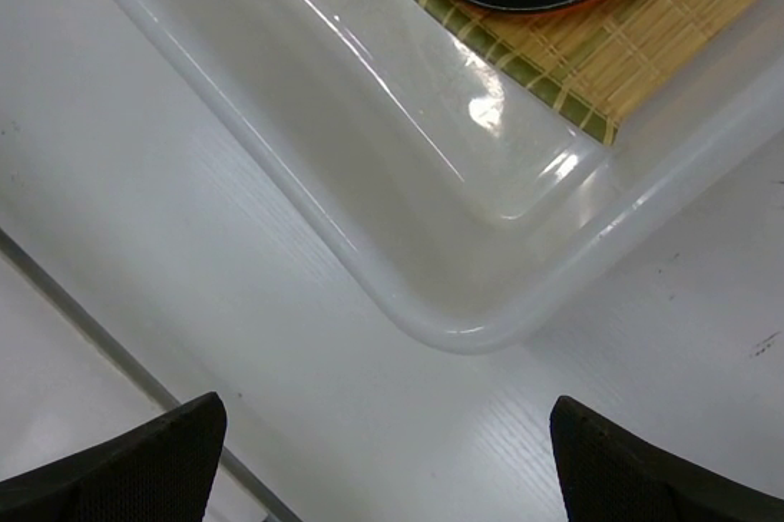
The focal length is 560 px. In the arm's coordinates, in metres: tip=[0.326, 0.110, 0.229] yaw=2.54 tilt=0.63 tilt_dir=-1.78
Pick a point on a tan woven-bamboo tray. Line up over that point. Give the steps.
Tan woven-bamboo tray: at (594, 59)
Going straight down, the gripper lands at: (449, 325)
Gap right in the picture ≈ 0.048 m
Gap up in the picture ≈ 0.110 m
Picture right, in the arm's axes = (cos(yaw), sin(yaw)) = (cos(2.54), sin(2.54)) = (-0.824, 0.566)
Picture up, in the arm's axes = (-sin(yaw), cos(yaw)) = (-0.566, -0.824)
Move = gap right × picture right + gap up × picture up = 0.048 × (-0.824, 0.566) + 0.110 × (-0.566, -0.824) = (-0.102, -0.063) m
Goal = tip + move = (0.326, 0.110) + (-0.102, -0.063) = (0.224, 0.047) m
Distance to move = √((-0.102)² + (-0.063)²) = 0.120 m
Lined up before the move (within 0.02 m)? 0.120 ≥ 0.02, so no
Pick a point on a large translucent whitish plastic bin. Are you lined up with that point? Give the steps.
Large translucent whitish plastic bin: at (470, 210)
Going straight down, the gripper lands at: (449, 325)
Gap right in the picture ≈ -0.015 m (measured in the arm's xy plane; from this camera angle, the point appears right of the landing spot)
Gap up in the picture ≈ 0.034 m
Picture right, in the arm's axes = (cos(yaw), sin(yaw)) = (cos(2.54), sin(2.54)) = (-0.824, 0.566)
Picture up, in the arm's axes = (-sin(yaw), cos(yaw)) = (-0.566, -0.824)
Move = gap right × picture right + gap up × picture up = -0.015 × (-0.824, 0.566) + 0.034 × (-0.566, -0.824) = (-0.007, -0.037) m
Goal = tip + move = (0.326, 0.110) + (-0.007, -0.037) = (0.319, 0.073) m
Distance to move = √((-0.007)² + (-0.037)²) = 0.038 m
Lined up (within 0.02 m)? 0.038 ≥ 0.02, so no
